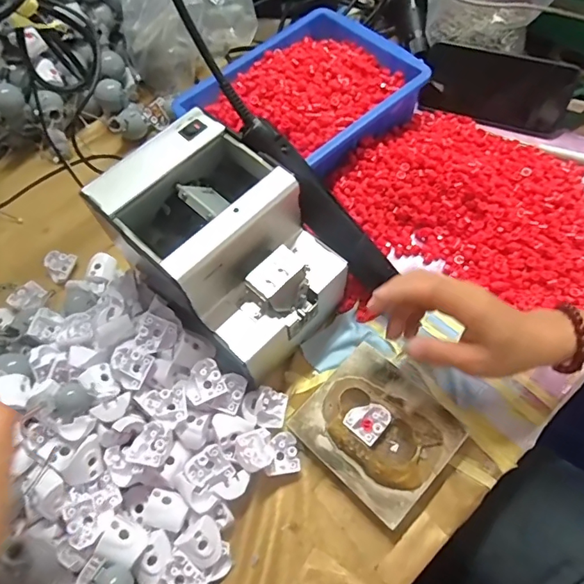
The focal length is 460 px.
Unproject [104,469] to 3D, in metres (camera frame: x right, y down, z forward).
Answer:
(-0.148, 0.139, 0.364)

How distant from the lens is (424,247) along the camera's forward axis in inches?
19.30

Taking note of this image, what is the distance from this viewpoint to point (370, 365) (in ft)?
1.343

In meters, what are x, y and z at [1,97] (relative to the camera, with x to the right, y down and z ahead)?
(-0.341, -0.229, 0.545)

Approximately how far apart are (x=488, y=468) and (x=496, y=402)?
5.7cm

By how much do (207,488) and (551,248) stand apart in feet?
1.299

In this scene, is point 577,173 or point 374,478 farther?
point 577,173

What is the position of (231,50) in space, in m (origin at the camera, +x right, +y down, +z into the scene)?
(-0.084, -0.336, 0.643)

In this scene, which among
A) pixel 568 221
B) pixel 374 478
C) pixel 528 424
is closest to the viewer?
pixel 374 478

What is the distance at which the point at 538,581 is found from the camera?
0.417 meters

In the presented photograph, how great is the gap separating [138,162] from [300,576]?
0.353m

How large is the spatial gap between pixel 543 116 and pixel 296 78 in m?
0.842

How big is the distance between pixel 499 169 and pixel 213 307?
1.171 feet

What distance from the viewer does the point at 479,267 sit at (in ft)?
1.525

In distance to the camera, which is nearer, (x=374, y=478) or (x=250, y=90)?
(x=374, y=478)

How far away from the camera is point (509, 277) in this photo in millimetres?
456

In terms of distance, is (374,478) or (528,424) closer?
(374,478)

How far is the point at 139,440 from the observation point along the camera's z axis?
0.370 m

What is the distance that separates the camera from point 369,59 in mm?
550

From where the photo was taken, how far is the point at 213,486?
36.7 centimetres

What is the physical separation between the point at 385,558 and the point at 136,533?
0.631ft

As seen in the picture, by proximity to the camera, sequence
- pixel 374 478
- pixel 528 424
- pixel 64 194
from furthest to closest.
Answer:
pixel 64 194
pixel 528 424
pixel 374 478

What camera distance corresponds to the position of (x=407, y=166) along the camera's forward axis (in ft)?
1.616
